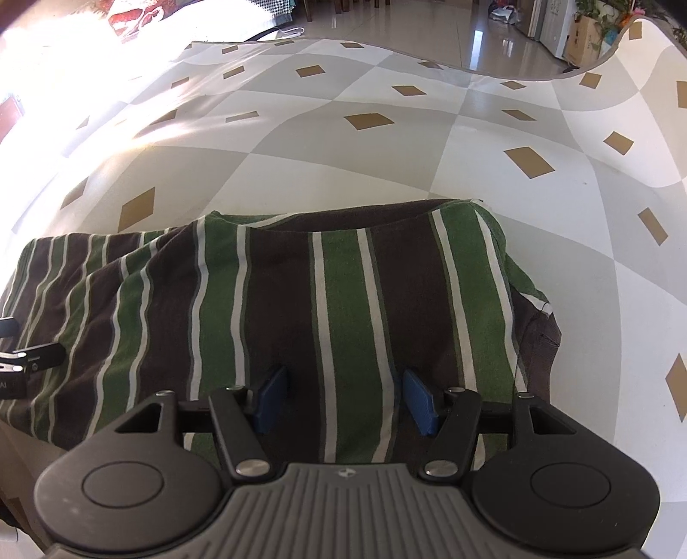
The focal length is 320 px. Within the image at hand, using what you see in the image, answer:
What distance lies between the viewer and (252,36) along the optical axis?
1.271 m

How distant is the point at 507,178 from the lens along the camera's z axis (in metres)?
0.248

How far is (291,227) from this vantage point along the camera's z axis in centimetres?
19.7

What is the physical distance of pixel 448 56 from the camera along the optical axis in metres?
1.396

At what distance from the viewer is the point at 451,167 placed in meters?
0.256

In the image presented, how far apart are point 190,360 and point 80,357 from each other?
4.27 inches

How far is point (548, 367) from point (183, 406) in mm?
172

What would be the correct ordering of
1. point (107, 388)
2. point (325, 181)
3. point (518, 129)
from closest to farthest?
point (107, 388) < point (325, 181) < point (518, 129)

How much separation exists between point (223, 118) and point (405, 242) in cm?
34.5

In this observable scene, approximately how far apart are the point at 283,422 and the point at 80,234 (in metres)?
0.273

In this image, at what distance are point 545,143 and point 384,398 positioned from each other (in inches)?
13.21

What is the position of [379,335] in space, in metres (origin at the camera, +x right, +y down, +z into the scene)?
(0.018, 0.019, 0.164)

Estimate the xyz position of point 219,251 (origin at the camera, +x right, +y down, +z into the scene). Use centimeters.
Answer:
(-8.0, -3.0, 19.0)

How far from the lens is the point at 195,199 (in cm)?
25.7

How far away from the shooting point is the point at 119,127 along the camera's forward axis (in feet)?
1.393

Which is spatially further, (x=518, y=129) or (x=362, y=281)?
(x=518, y=129)

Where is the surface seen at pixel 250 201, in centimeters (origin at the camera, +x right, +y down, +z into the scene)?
(-7.8, -8.0, 24.8)

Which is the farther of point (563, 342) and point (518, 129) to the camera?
point (518, 129)

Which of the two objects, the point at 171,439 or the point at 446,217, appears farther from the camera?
the point at 446,217

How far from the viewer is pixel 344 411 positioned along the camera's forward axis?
0.150m

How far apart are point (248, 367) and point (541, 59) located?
247.2cm

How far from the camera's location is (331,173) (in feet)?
0.846

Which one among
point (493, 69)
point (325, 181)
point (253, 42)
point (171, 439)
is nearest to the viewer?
point (171, 439)
